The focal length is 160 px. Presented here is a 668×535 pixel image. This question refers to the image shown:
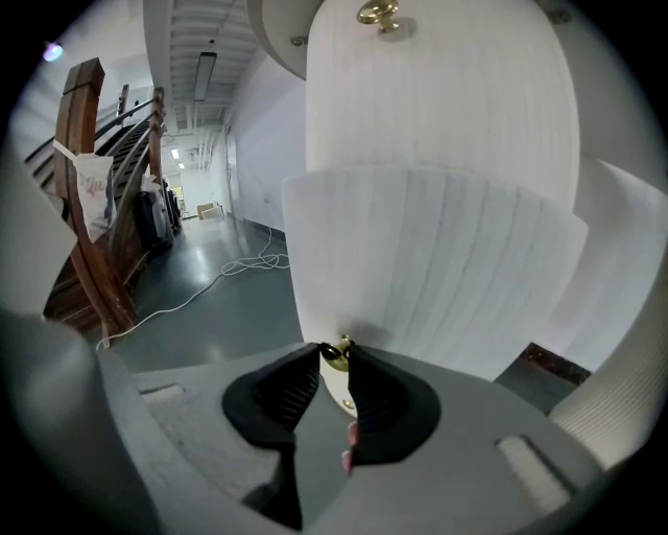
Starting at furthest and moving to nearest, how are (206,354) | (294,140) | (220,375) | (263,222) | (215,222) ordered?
(215,222) > (263,222) > (294,140) > (206,354) > (220,375)

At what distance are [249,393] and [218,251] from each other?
164.0 cm

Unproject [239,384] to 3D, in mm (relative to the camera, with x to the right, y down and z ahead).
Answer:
(-45, 54, 57)

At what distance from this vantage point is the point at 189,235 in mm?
1964

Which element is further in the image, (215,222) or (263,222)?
(215,222)

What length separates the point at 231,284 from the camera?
807mm

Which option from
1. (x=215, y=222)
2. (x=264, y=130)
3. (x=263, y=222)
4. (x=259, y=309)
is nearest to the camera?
(x=259, y=309)

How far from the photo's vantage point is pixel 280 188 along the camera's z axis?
123.7 centimetres

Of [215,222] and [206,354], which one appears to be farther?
[215,222]

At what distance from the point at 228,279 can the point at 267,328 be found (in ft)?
1.703

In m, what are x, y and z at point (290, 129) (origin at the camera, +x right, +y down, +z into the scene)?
(-0.322, -1.014, 0.907)

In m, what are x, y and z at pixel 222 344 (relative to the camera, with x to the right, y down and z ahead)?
(-0.409, 0.277, 0.474)

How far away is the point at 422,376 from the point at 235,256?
140.2cm

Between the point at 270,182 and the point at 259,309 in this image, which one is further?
the point at 270,182

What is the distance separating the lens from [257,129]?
1.258m

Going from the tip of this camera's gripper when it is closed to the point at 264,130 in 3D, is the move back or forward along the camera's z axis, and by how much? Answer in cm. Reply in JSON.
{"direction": "forward", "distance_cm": 105.4}

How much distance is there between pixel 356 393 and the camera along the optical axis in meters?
0.085

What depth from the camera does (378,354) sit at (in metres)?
0.086

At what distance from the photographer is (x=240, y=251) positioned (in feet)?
4.170

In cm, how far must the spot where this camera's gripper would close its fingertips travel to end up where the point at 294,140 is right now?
128.1

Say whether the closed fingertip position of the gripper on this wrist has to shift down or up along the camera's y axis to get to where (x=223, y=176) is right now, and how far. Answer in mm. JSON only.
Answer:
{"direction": "up", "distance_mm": 2162}

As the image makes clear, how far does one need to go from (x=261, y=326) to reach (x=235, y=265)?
65.9 cm

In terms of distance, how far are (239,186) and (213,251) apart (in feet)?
4.808

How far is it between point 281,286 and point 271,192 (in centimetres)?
104.8

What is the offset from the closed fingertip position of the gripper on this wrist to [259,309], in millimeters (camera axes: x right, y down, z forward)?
(-327, 130, 541)

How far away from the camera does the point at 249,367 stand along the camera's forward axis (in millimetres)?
71

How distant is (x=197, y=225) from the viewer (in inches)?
107.42
